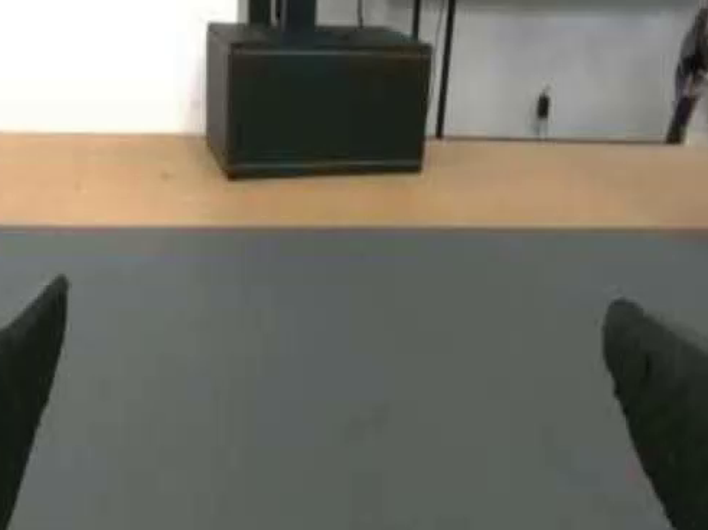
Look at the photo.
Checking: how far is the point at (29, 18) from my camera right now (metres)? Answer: 0.729 metres from the camera.
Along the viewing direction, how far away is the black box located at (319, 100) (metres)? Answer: Depth: 0.666 metres.
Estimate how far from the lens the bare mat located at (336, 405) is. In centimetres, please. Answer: Its depth is about 36.9 centimetres.
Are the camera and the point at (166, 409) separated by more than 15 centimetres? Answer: Yep
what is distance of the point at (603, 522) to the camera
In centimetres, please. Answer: 31.8 centimetres.
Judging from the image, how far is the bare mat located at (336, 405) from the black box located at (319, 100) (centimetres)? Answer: Looks like 34.4 centimetres.
